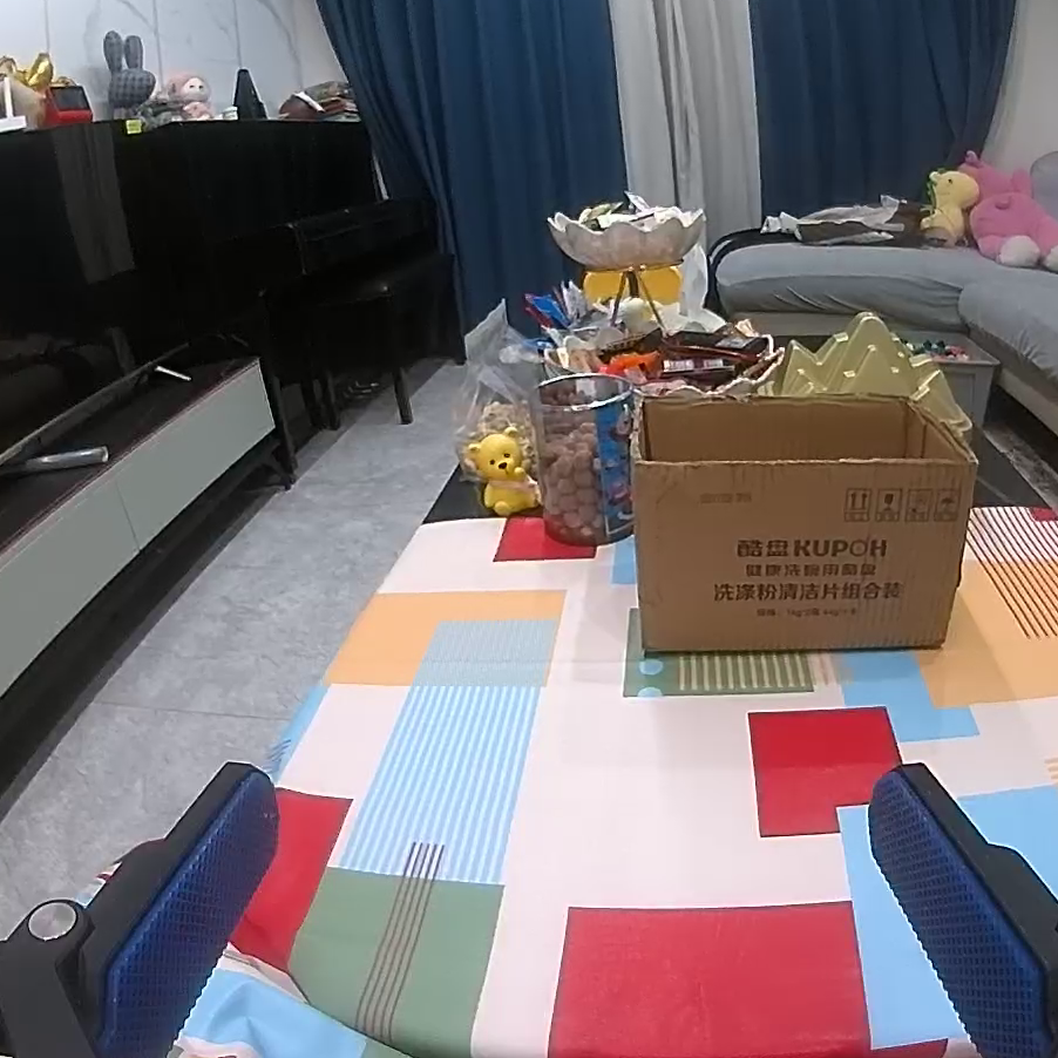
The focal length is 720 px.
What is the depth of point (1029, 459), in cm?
163.9
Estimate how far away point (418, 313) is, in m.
2.465
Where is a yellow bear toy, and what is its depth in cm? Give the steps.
Location: (494, 458)
Opposite edges: (487, 437), (516, 513)
Span in the image = √((516 - 487)² + (513 - 437)²) = 81 px
True span ≈ 8.6 cm
Depth = focal length × true span / span in the image = 720 × 8.6 / 81 = 76.4 cm
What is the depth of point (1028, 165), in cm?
230.9
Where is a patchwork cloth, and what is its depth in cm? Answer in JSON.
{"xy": [571, 987], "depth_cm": 31.5}
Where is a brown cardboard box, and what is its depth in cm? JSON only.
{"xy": [787, 521], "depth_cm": 45.8}
